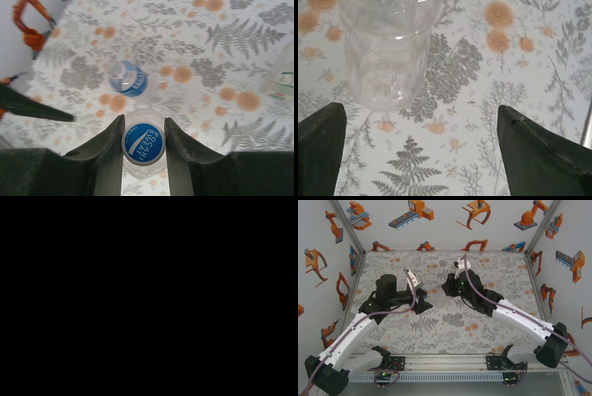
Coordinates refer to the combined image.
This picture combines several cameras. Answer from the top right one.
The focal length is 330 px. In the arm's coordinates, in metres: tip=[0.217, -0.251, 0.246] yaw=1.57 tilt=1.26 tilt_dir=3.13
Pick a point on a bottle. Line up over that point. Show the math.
Bottle: pixel (391, 35)
Where the gripper would land: (409, 167)
Offset right in the picture ≈ -0.016 m
Offset up in the picture ≈ 0.051 m
Picture right, in the arm's axes = (cos(yaw), sin(yaw)) = (cos(1.57), sin(1.57)) = (0.001, 1.000)
Picture up, in the arm's axes = (-sin(yaw), cos(yaw)) = (-1.000, 0.001)
Move = offset right · picture right + offset up · picture up = -0.016 · (0.001, 1.000) + 0.051 · (-1.000, 0.001) = (-0.051, -0.016) m
Target = tip + move = (0.217, -0.251) + (-0.051, -0.016) = (0.166, -0.267) m
Length of the move = √((-0.051)² + (-0.016)²) = 0.053 m
Lined up before moving (within 0.02 m)? 0.053 ≥ 0.02, so no
